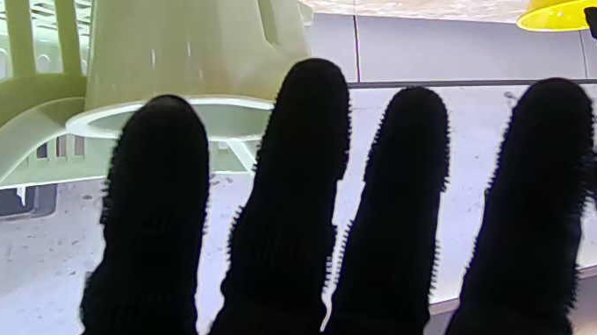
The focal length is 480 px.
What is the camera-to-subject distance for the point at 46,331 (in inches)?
21.99

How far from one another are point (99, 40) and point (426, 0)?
0.478 metres

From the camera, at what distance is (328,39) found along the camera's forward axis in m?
0.633

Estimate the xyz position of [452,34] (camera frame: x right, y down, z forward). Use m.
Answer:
(0.238, -0.205, 0.706)

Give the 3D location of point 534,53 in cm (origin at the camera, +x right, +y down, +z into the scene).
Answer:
(40.4, -19.6, 77.2)

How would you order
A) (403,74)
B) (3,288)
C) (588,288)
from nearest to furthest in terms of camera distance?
1. (3,288)
2. (403,74)
3. (588,288)

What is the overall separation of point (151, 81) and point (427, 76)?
584 millimetres

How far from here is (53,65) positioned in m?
0.205

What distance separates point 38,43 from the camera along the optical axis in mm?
201

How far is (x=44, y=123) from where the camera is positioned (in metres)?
0.186

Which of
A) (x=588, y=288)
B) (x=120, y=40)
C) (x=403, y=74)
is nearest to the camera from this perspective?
(x=120, y=40)

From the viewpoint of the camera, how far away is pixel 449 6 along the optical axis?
60.2 cm

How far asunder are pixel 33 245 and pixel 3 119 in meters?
0.420

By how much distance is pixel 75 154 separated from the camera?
52.4 cm

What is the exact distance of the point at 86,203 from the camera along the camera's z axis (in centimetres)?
56.2

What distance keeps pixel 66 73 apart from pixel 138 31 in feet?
0.166

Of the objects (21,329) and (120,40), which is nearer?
(120,40)

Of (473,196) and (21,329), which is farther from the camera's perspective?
(473,196)

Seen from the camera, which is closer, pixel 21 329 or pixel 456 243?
pixel 21 329

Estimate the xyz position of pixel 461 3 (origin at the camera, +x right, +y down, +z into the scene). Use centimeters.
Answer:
(21.3, -21.4, 59.4)

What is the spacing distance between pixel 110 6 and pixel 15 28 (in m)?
0.042

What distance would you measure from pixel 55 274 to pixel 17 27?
42.8 centimetres

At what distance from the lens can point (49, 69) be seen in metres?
0.203
